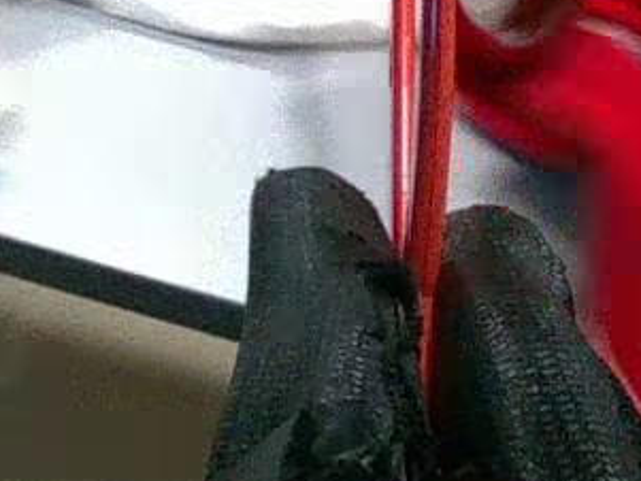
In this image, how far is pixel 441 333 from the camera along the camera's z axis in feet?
0.245

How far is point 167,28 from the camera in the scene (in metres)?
0.372

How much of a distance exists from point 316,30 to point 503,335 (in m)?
0.318

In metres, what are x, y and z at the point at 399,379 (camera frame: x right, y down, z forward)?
(0.006, 0.010, 0.064)

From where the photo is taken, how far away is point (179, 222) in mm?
274

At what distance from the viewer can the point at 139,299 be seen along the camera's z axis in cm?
26.2

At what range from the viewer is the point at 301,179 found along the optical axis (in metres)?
0.089

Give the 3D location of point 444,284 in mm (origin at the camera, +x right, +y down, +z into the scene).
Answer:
(11, 4, 80)

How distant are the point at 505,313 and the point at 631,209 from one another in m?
0.167

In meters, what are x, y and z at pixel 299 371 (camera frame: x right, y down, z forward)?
(-0.002, 0.009, 0.063)

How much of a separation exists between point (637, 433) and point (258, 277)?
3.3 centimetres

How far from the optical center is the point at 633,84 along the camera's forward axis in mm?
237

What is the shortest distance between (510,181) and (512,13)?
0.842 feet

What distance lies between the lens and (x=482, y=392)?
6.5 centimetres

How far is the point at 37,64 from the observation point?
1.104ft

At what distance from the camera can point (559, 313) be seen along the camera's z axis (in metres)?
0.072

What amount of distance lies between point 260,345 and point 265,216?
21mm

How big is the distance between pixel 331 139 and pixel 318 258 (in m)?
0.248
